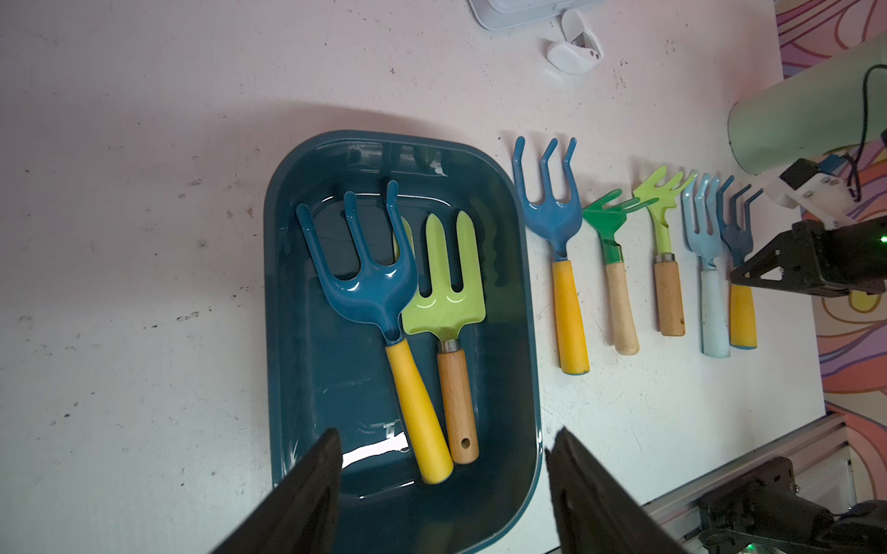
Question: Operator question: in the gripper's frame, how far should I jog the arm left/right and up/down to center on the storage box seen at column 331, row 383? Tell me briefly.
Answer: Shift 8.2 cm to the left and 8.1 cm down.

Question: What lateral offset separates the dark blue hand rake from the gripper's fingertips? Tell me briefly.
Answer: It comes to 5.7 cm to the left.

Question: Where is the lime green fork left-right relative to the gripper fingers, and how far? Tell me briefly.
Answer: My estimate is 0.4 cm to the right.

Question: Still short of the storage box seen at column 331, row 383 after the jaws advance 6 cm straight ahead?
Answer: Yes.

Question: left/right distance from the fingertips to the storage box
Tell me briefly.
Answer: Just about 8.2 cm to the left.

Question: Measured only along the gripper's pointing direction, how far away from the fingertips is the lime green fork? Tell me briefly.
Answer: 15.6 cm or so.

